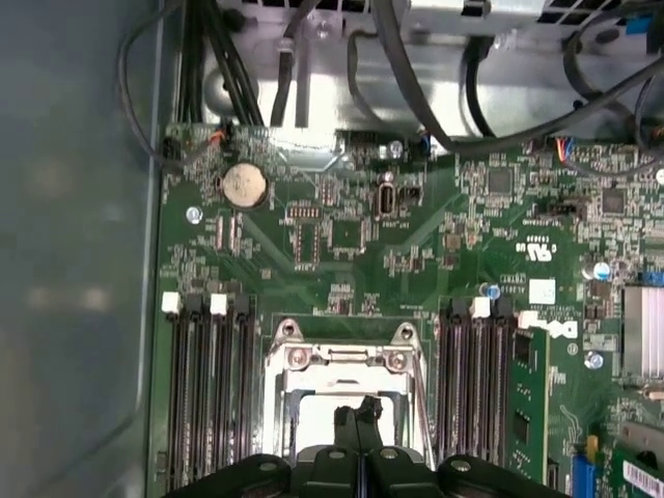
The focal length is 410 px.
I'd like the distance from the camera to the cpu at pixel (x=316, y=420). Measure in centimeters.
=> about 18.6 centimeters
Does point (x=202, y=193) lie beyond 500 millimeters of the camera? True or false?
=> false
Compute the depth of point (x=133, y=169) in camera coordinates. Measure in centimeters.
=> about 17.3 centimeters
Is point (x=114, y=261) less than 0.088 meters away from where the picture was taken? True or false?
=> false
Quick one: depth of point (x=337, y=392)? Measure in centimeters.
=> about 18.9 centimeters
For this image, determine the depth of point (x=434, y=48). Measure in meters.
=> about 0.217 meters
